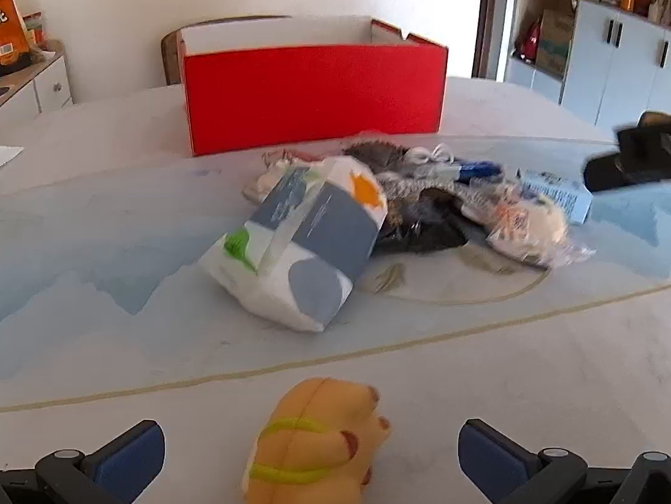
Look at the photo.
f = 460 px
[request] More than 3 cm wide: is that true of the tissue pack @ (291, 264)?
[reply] yep
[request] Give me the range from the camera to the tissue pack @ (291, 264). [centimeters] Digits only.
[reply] 24.5
